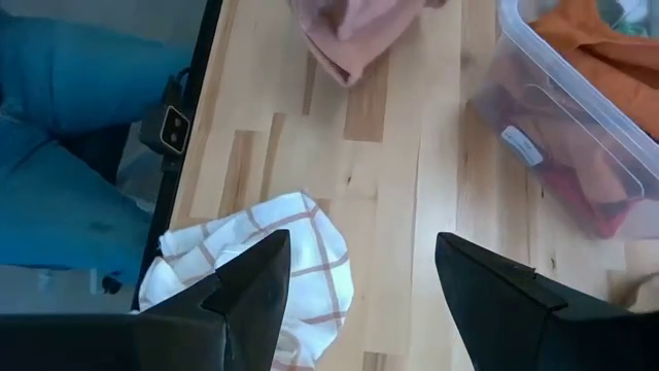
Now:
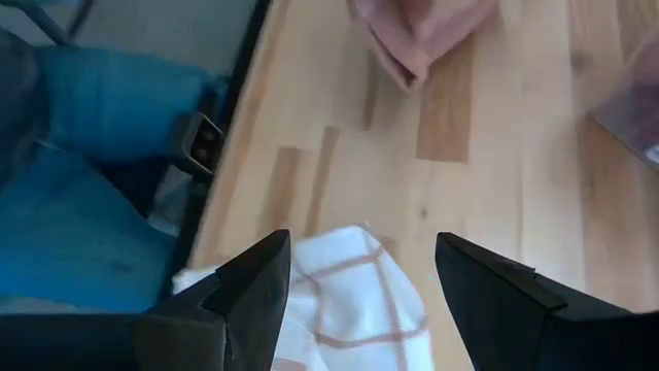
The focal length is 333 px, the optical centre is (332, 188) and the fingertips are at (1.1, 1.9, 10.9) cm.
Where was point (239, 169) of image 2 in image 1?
[204, 148]
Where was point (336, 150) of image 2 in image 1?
[282, 132]
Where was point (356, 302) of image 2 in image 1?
[297, 244]
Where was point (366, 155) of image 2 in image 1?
[306, 135]
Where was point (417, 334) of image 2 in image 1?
[341, 263]
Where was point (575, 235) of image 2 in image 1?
[452, 192]
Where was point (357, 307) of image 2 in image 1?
[297, 248]
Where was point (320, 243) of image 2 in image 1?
[271, 205]
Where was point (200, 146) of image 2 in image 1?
[170, 132]
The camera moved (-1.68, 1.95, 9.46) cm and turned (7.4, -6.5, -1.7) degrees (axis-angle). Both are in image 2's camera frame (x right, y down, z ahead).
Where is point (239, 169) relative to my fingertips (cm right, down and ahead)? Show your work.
In image 1: (204, 148)
Lens distortion: small
With the camera's turn undone = (204, 148) rotated by (-7.4, 6.5, 1.7) degrees = (247, 189)
Shift in y = 189 - 169 = 20 px
Pixels from centre = 189 - 188 = 1 px
Depth = (focal length * move down - pixels from centre * move ahead) / shift = (333 * 1.95 - 1 * 9.46) / 20 = (649.35 - 9.46) / 20 = 639.89 / 20 = 32.0 cm
Right of the camera = (x - centre x) * depth / focal length = (239 - 332) * 32.0 / 333 = -8.9 cm
Down from the camera = (y - centre y) * depth / focal length = (169 - 188) * 32.0 / 333 = -1.8 cm
Offset = (right, down, depth) - fingertips = (-8.9, -1.8, 32.0) - (1.1, 1.9, 10.9) = (-10.0, -3.7, 21.1) cm
Between the fingers? no
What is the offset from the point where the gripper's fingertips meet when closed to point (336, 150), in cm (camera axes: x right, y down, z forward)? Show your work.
In image 1: (282, 132)
Lens distortion: small
With the camera's turn undone = (282, 132) rotated by (-7.4, 6.5, 1.7) degrees = (322, 175)
Shift in y = 175 - 150 = 25 px
Pixels from centre = 175 - 188 = -13 px
Depth = (focal length * move down - pixels from centre * move ahead) / shift = (333 * 1.95 - (-13) * 9.46) / 25 = (649.35 - (-122.98)) / 25 = 772.33 / 25 = 30.9 cm
Right of the camera = (x - centre x) * depth / focal length = (336 - 332) * 30.9 / 333 = 0.4 cm
Down from the camera = (y - centre y) * depth / focal length = (150 - 188) * 30.9 / 333 = -3.5 cm
Offset = (right, down, depth) - fingertips = (0.4, -3.5, 30.9) - (1.1, 1.9, 10.9) = (-0.7, -5.4, 20.0) cm
Between the fingers? no
